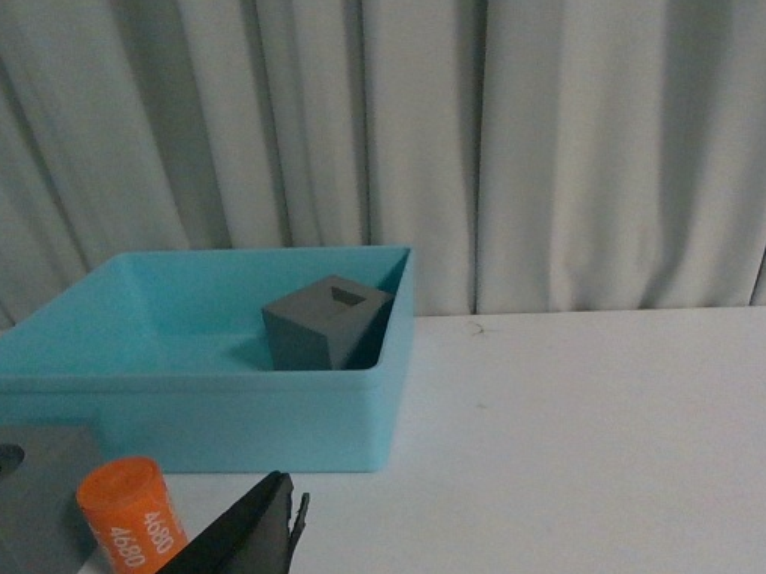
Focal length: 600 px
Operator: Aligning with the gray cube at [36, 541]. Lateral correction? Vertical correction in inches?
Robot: left 10.8 inches, then down 8.9 inches
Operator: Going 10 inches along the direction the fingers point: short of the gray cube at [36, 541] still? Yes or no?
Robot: no
